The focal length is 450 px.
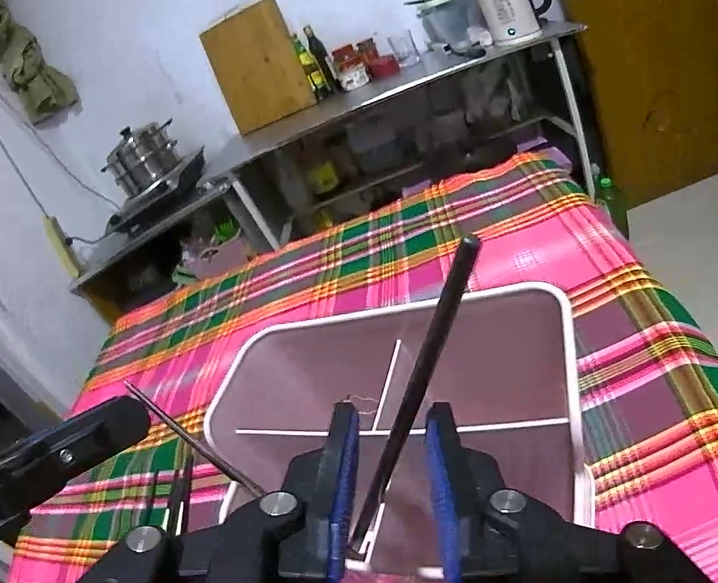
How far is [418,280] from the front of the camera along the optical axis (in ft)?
1.396

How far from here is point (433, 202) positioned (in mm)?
540

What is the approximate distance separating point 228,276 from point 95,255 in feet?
3.638

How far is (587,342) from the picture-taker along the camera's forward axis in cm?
27.4

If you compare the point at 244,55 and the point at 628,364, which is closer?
the point at 628,364

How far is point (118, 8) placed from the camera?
1.246 metres

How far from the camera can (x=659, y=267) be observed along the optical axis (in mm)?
1152

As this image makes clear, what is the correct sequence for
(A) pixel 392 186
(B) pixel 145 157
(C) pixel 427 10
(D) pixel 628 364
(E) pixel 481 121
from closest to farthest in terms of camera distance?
1. (D) pixel 628 364
2. (C) pixel 427 10
3. (B) pixel 145 157
4. (E) pixel 481 121
5. (A) pixel 392 186

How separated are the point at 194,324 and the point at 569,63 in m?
1.288

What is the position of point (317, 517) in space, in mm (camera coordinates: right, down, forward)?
(-9, 43, 77)

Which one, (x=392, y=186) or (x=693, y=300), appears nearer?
(x=693, y=300)

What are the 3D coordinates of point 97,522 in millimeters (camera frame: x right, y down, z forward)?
(-276, 235, 358)

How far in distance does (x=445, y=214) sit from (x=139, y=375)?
450 mm

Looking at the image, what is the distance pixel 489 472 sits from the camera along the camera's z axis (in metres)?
0.089

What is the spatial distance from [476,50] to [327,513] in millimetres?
1281

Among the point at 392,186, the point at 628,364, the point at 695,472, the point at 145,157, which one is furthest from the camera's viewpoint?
the point at 392,186

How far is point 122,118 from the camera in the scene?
4.903ft

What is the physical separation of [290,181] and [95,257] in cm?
76.9

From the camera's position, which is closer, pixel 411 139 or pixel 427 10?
pixel 427 10

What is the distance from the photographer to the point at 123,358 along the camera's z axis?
24.17 inches

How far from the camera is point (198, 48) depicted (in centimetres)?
137.9

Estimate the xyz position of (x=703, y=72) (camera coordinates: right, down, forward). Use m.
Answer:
(1.189, -0.792, 1.073)

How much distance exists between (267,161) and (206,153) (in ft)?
1.089
